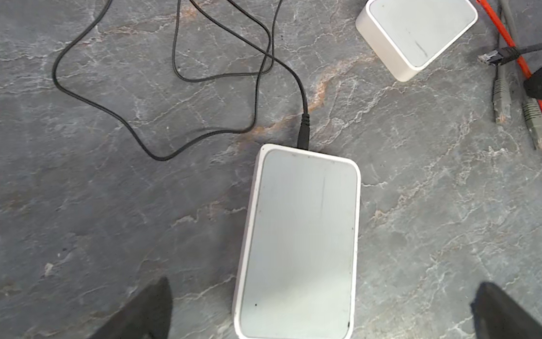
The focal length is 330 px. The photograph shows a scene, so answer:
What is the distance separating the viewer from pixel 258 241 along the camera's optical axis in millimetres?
201

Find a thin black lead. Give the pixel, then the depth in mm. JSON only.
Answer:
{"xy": [176, 34], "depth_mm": 237}

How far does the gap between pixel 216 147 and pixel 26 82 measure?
11.9cm

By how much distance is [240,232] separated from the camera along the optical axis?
22.2 cm

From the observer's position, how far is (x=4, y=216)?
0.20 meters

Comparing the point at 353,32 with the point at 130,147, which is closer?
the point at 130,147

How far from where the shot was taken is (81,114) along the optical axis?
0.716 ft

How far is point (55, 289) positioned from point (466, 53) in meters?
0.35

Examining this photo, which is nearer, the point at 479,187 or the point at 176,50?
the point at 176,50

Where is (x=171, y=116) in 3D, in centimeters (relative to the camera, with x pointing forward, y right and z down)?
(22.7, -6.5, -3.5)

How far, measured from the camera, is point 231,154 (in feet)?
0.75

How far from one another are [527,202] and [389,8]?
0.646ft

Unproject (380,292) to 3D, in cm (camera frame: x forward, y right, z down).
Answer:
(23.1, 7.6, 7.8)

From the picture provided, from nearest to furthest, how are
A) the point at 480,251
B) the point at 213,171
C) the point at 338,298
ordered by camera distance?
the point at 338,298, the point at 213,171, the point at 480,251

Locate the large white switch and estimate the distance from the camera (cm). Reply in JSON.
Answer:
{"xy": [299, 250], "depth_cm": 20.5}

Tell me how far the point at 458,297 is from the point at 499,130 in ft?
0.47

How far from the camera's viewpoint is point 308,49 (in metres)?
0.25

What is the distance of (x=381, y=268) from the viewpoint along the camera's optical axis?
23.4cm

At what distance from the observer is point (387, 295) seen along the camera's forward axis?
232 millimetres
